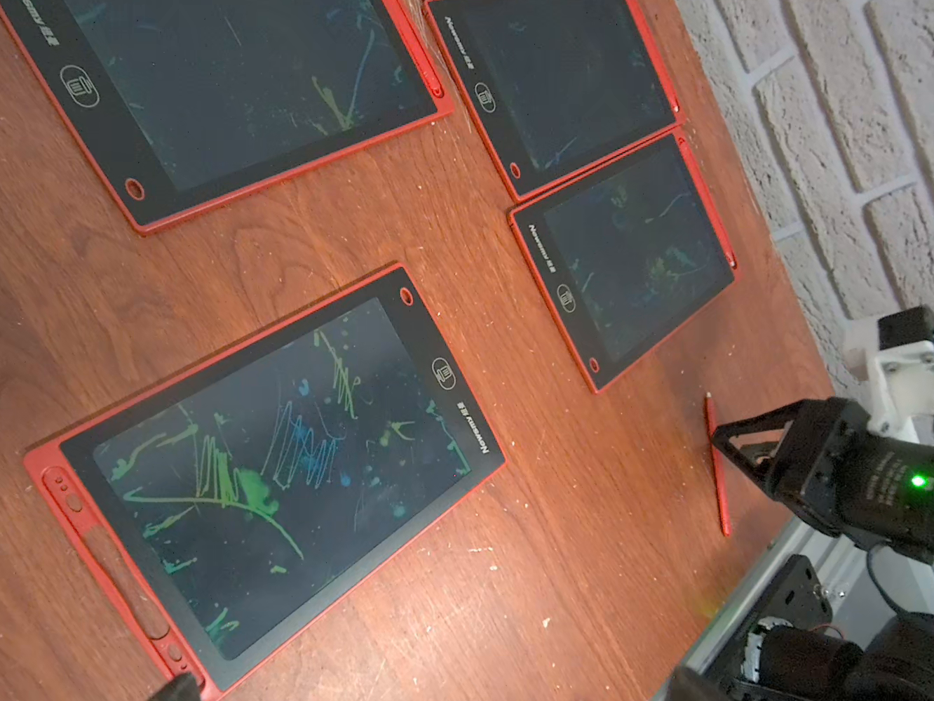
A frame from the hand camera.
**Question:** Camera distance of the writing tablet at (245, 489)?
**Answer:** Roughly 25 cm

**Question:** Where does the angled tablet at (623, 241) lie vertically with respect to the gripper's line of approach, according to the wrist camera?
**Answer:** Up 3 cm

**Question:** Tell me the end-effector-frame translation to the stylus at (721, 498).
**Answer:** Right 24 cm, then down 15 cm, then forward 27 cm

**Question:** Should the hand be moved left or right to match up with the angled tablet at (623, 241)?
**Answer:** Right

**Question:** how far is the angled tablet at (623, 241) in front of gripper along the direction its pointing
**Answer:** Roughly 34 cm

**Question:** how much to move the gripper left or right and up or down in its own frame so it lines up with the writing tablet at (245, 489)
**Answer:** Left 10 cm, then down 6 cm

